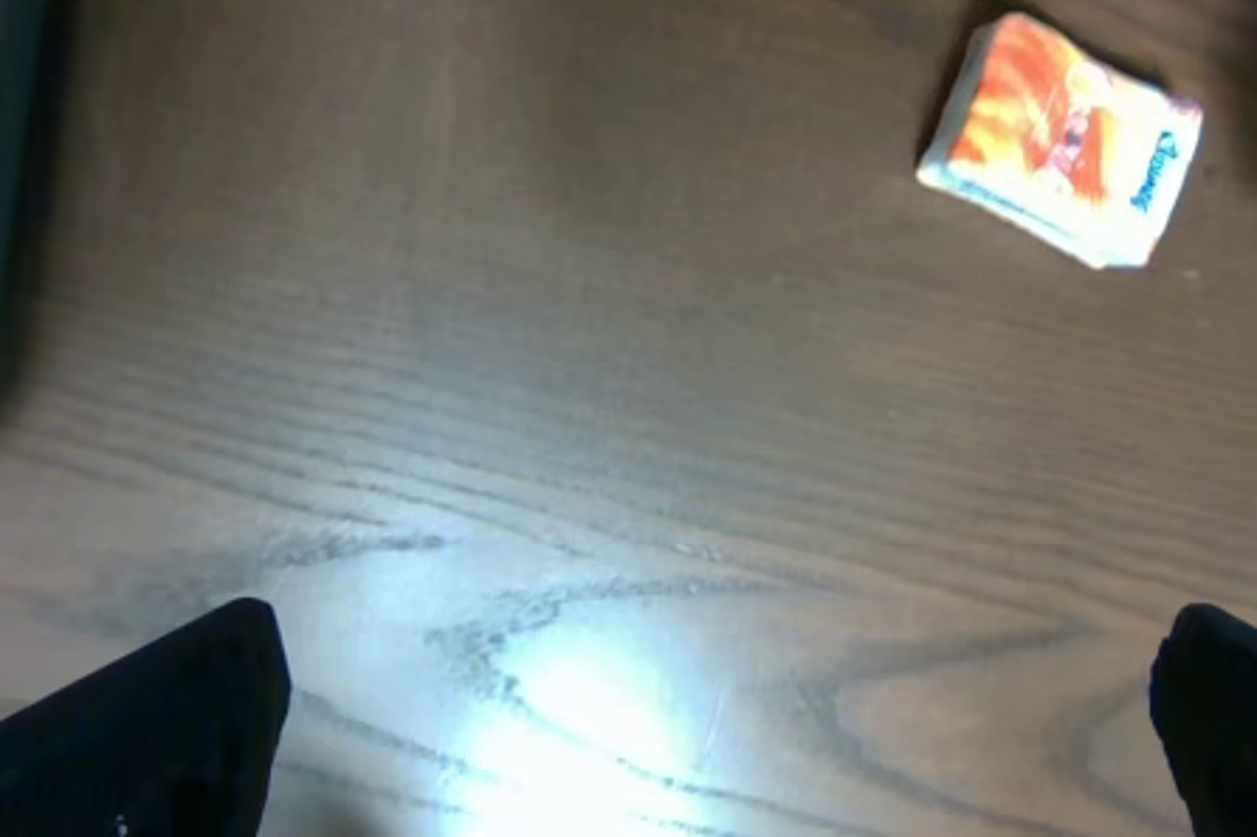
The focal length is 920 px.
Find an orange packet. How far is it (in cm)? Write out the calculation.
Position in the image: (1061, 147)
Edge pixels: (955, 90), (1176, 198)
Size in pixels = √((1176 - 955)² + (198 - 90)²) = 246 px
Physical size ≈ 8.2 cm
Depth = focal length · physical size / size in pixels = 920 · 8.2 / 246 = 30.7 cm
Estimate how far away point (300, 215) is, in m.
0.268
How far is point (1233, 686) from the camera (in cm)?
8.3
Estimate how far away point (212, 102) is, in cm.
26.2
